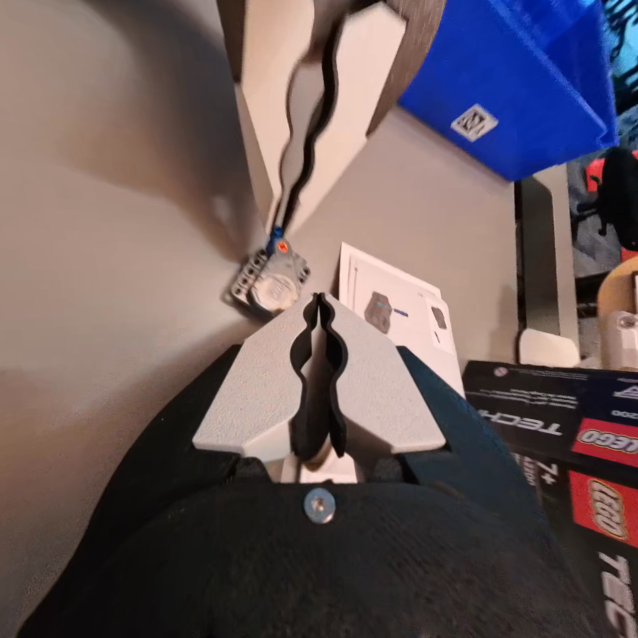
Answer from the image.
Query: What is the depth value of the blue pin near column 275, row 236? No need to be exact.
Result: 15 cm
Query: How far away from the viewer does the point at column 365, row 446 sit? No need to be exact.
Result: 7 cm
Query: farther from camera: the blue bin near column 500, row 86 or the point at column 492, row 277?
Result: the point at column 492, row 277
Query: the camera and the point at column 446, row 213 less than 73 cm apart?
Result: yes
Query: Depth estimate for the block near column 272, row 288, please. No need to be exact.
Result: 17 cm
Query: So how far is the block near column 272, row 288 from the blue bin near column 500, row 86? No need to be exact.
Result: 29 cm
